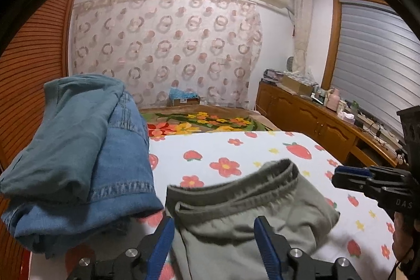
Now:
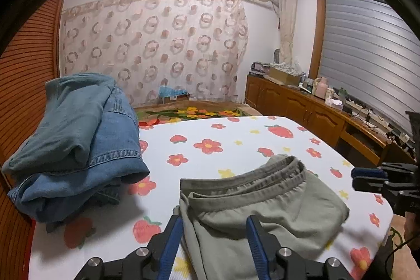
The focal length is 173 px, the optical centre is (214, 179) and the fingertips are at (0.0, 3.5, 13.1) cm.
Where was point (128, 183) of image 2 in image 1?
[137, 216]
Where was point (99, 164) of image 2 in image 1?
[103, 200]
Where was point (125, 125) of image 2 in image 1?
[134, 147]
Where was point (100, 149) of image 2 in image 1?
[104, 179]
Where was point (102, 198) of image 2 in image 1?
[106, 229]
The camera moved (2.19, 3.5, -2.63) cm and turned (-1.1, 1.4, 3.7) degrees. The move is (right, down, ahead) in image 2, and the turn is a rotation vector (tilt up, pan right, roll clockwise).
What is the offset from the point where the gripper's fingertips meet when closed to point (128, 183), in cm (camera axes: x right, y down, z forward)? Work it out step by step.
Match in image 1: (137, 216)
Lens distortion: too large to triangulate
Depth by eye ≈ 17.7 cm
Right of the camera ≈ -9.7 cm
Down from the camera ≈ 0.4 cm
Offset = (right, down, depth) − fingertips = (-9.7, 0.4, 17.7) − (0.0, 3.5, 13.1) = (-9.7, -3.1, 4.6) cm
Between the fingers? no
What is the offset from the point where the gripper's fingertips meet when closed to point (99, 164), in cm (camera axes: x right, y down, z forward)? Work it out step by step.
Match in image 1: (103, 200)
Lens distortion: too large to triangulate
Depth by eye ≈ 14.4 cm
Right of the camera ≈ -11.5 cm
Down from the camera ≈ -1.5 cm
Offset = (right, down, depth) − fingertips = (-11.5, -1.5, 14.4) − (0.0, 3.5, 13.1) = (-11.5, -5.0, 1.3) cm
Between the fingers? no
